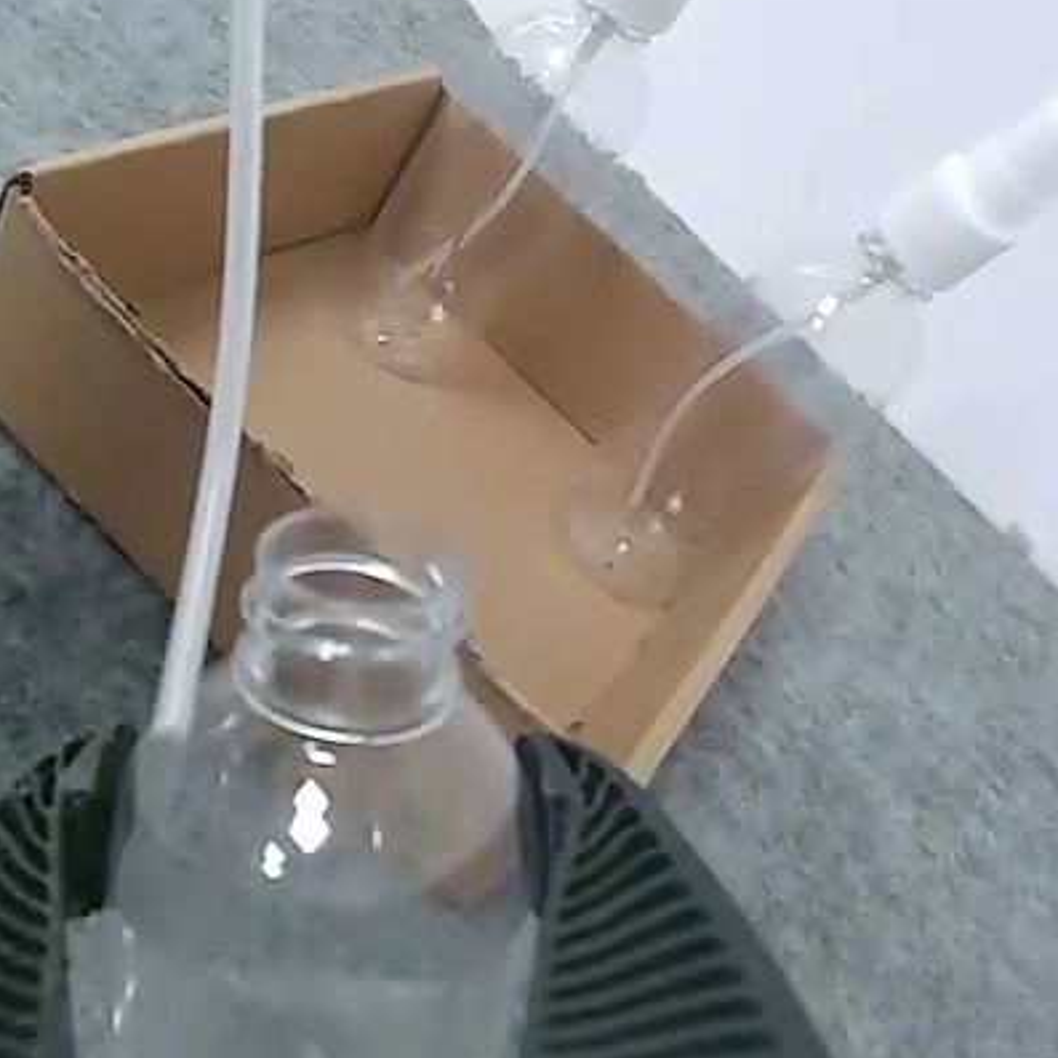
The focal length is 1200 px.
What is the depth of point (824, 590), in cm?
45.9
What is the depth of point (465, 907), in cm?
11.1
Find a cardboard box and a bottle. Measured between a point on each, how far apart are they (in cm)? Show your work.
Cardboard box: pixel (89, 323), depth ≈ 26.6 cm
Bottle: pixel (321, 910), depth ≈ 10.8 cm
Offset across the image ≈ 9.6 cm
Depth offset = 26.6 − 10.8 = 15.8 cm
Distance = √(offset across the image² + depth offset²) = √(9.6² + 15.8²) = 18.5 cm
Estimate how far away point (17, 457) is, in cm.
29.7
